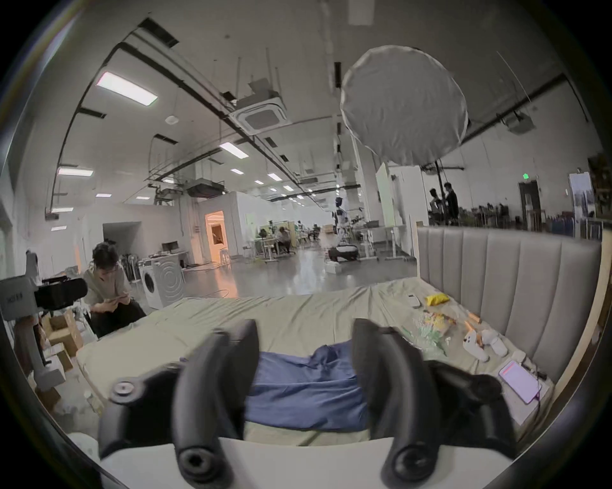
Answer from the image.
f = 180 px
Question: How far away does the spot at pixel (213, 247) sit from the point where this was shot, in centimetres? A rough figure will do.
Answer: The spot at pixel (213, 247) appears at a camera distance of 760 centimetres.

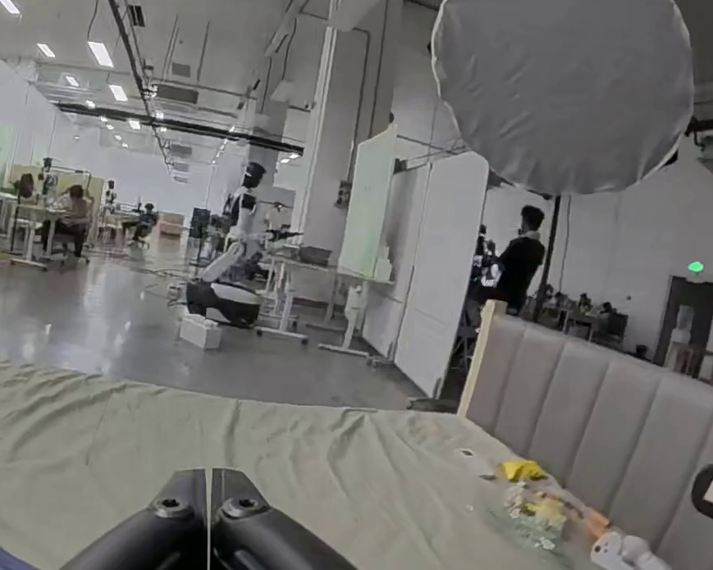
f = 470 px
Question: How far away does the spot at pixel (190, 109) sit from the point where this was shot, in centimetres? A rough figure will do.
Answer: The spot at pixel (190, 109) appears at a camera distance of 775 centimetres.

